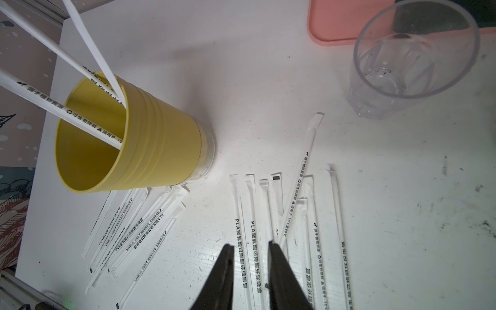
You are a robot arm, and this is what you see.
Which of the pale yellow cylindrical plastic cup or the gripped straw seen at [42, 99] survives longer if the picture is cropped downward from its top? the pale yellow cylindrical plastic cup
Turn this picture through a half turn: is the pale yellow cylindrical plastic cup then on the right or left of it? right
Which way would you flick the gripped straw, right or left from the camera's view, to widen its gap to the pale yellow cylindrical plastic cup? left
